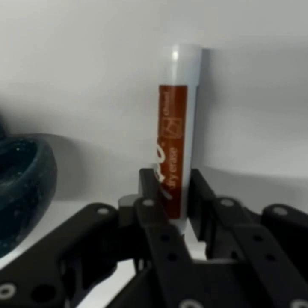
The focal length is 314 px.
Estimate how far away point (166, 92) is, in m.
0.149
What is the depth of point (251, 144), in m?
0.170
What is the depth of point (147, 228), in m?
0.102
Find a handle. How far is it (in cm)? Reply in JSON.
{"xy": [23, 220], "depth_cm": 13.2}
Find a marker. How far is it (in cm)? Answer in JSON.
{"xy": [174, 127], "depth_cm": 15.0}
